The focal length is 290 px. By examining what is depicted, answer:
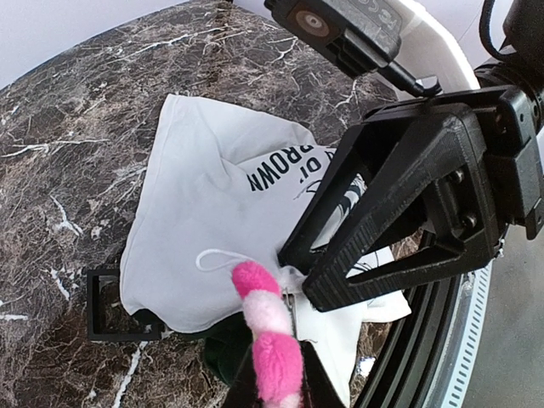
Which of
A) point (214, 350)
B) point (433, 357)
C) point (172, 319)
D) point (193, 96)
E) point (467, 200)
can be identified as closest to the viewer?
point (467, 200)

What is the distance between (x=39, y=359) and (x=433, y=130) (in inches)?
13.60

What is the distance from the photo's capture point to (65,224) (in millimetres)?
269

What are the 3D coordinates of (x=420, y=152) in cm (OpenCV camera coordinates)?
(5.0, -1.7, 8.7)

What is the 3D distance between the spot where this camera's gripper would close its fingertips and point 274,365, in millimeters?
37

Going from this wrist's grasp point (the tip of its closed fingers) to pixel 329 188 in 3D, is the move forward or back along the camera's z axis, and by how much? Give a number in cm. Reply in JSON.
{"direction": "forward", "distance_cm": 4.1}

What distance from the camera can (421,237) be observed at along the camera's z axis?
0.383 metres

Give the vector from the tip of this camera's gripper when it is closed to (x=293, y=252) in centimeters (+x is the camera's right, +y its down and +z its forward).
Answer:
(0.9, -3.2, 4.0)

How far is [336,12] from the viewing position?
0.283 feet

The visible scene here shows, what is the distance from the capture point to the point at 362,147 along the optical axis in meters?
0.134

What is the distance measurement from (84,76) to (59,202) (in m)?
0.244

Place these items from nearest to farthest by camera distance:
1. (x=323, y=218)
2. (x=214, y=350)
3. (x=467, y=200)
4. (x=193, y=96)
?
(x=467, y=200), (x=323, y=218), (x=214, y=350), (x=193, y=96)

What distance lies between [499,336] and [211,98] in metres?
0.592

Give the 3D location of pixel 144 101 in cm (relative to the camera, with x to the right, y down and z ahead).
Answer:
(-18.2, -15.0, 38.8)

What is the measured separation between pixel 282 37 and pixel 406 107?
574 millimetres

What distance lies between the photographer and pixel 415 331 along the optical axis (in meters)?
0.303

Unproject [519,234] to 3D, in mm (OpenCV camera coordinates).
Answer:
(541, 67, 461)

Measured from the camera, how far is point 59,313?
22.3 cm

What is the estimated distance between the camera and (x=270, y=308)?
7.1 cm

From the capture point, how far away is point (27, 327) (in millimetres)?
203

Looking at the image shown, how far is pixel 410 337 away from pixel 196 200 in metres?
0.302

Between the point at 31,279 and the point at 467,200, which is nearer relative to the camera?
the point at 467,200

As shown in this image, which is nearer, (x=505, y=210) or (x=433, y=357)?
(x=505, y=210)

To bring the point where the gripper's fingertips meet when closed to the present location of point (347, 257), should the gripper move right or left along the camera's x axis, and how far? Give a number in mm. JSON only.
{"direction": "right", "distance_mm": 25}

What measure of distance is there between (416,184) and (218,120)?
0.328 m

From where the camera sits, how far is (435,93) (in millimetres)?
109

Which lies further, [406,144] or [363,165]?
[363,165]
